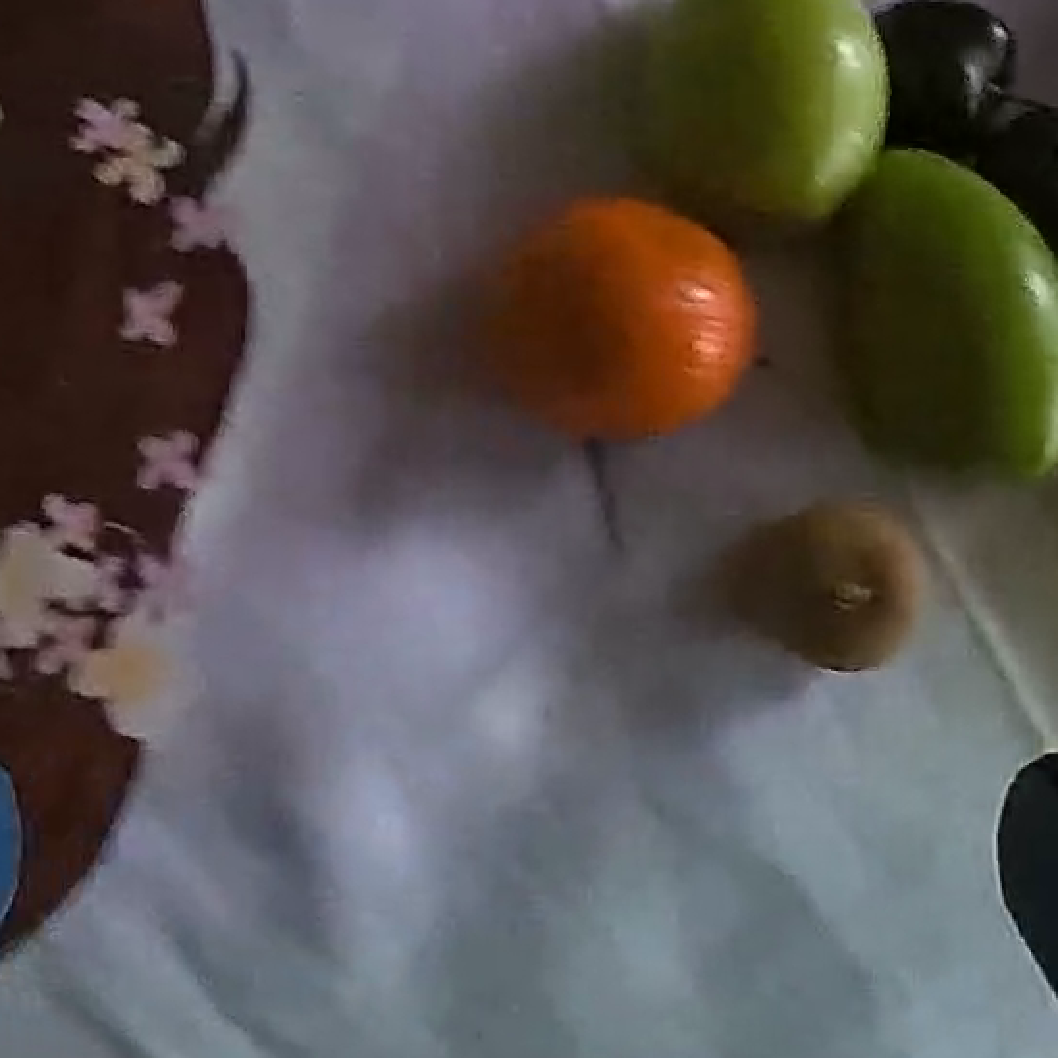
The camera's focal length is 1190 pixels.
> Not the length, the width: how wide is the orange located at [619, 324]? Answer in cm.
3.9 cm wide.
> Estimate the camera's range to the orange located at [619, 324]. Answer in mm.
163 mm.
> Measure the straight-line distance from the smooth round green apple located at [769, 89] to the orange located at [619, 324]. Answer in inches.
I get 1.7 in.
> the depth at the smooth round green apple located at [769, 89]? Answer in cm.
Estimated at 17.0 cm.
